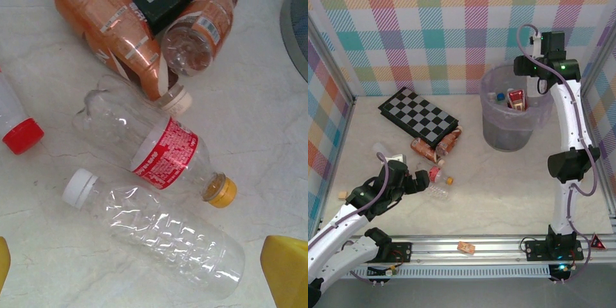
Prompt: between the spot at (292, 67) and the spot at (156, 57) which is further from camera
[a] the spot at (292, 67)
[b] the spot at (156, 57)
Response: a

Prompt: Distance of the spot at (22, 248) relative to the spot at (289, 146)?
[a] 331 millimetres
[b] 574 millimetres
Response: a

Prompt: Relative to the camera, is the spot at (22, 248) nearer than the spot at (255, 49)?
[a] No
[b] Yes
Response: b

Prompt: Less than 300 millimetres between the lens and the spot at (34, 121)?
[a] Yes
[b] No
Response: a

